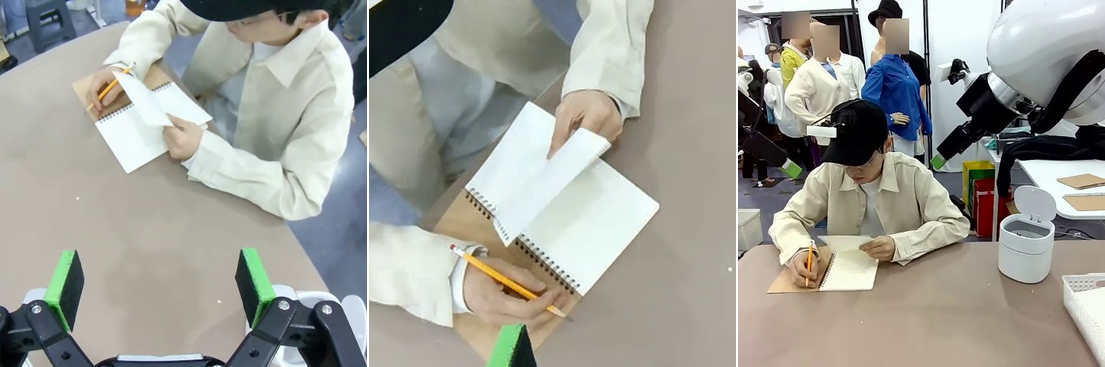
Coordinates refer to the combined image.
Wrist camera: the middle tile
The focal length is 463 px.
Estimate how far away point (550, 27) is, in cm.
69.6
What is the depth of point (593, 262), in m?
0.54
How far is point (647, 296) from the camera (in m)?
0.52
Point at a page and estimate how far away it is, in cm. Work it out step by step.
Pixel: (547, 167)
Edges: (499, 228), (599, 136)
Size in the image = √((599 − 499)² + (228 − 136)²) = 136 px
Real size ≈ 15.1 cm
Distance = focal length × real size / size in the image = 463 × 15.1 / 136 = 51.4 cm
